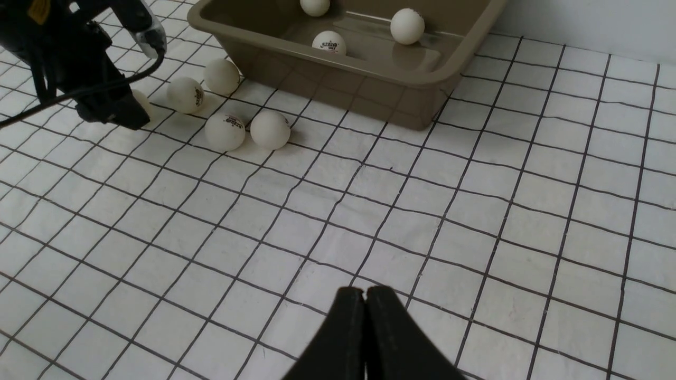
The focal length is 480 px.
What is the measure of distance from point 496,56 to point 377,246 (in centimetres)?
29.6

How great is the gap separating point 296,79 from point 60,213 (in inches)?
11.07

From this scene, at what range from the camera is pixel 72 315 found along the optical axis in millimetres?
416

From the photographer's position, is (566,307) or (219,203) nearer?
(566,307)

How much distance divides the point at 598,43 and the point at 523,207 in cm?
25.0

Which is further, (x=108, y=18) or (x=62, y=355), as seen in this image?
(x=108, y=18)

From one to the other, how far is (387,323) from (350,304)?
0.012 m

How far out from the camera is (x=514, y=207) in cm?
42.9

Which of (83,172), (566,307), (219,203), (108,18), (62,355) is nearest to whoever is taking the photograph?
(566,307)

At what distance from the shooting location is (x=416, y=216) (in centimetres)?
43.5

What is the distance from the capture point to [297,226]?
0.445 m

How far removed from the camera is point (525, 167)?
45.5 cm

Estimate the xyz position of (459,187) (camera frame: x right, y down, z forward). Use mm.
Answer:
(104, -10, 450)

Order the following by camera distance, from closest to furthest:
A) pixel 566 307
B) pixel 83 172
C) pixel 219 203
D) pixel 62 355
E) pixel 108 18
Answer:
pixel 566 307 → pixel 62 355 → pixel 219 203 → pixel 83 172 → pixel 108 18

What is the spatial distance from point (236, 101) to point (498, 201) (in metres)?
0.323

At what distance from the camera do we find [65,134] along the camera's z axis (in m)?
0.574

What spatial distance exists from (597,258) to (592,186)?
0.078 m

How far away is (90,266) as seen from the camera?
1.462 feet

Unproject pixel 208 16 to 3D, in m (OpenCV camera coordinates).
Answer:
(-0.156, -0.204, 0.538)

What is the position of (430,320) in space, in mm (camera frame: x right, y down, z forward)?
(63, 94, 372)

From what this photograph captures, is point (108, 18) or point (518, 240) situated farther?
point (108, 18)

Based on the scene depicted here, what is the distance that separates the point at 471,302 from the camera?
377mm

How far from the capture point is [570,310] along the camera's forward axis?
1.190ft
